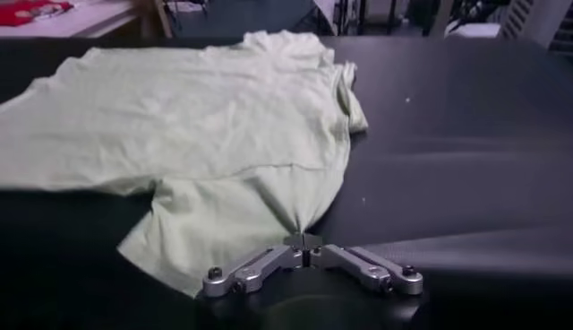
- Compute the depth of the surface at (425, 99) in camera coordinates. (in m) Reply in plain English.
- It's about 0.443 m away.
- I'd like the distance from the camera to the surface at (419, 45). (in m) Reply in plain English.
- Looks like 0.611 m.
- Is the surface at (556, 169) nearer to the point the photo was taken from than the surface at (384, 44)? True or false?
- true
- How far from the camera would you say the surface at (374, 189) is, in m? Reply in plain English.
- The surface at (374, 189) sits about 0.309 m away.
